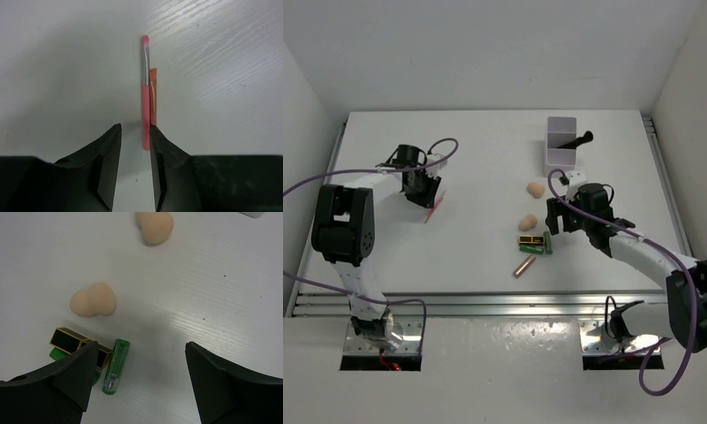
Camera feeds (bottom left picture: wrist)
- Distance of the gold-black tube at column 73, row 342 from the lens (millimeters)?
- The depth is 209mm.
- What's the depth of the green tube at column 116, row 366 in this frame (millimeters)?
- The green tube at column 116, row 366 sits about 209mm away.
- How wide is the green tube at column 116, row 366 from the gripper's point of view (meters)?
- Looks like 0.017m.
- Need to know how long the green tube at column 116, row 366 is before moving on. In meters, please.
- Around 0.068m long.
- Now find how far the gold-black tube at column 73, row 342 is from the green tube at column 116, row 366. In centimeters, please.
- That's roughly 6.0cm.
